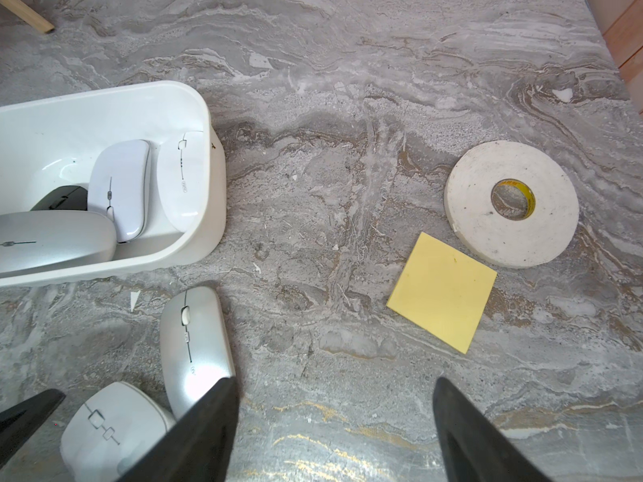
Straight-line range from the fingertips to the yellow sticky note: 17.8 centimetres.
Straight-line range from the fingertips to the silver mouse at x=196, y=358: 18.2 centimetres.
Straight-line range from the fingertips to the white rounded plastic storage box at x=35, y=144: 40.2 centimetres.
Straight-line range from the fingertips to the white tape roll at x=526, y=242: 24.4 centimetres.
